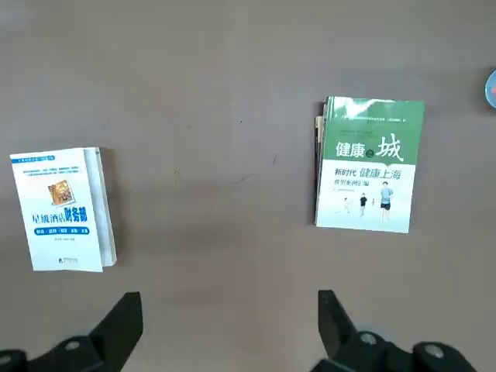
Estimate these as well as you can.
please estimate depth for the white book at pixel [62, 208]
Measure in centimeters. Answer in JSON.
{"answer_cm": 57}
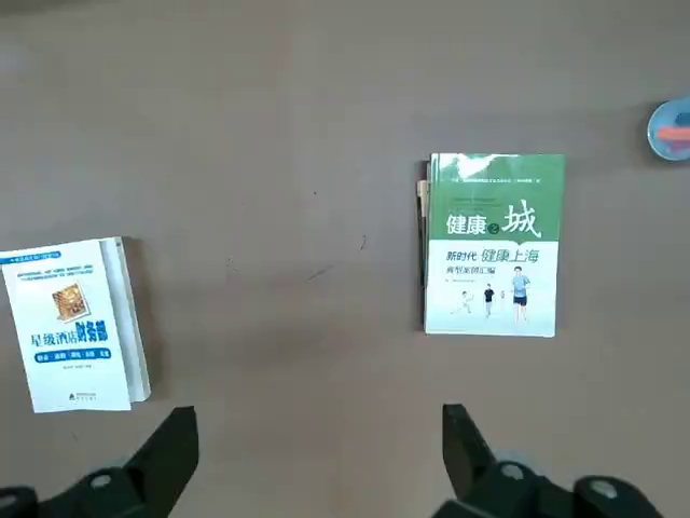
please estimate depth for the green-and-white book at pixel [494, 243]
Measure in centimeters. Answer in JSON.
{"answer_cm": 55}
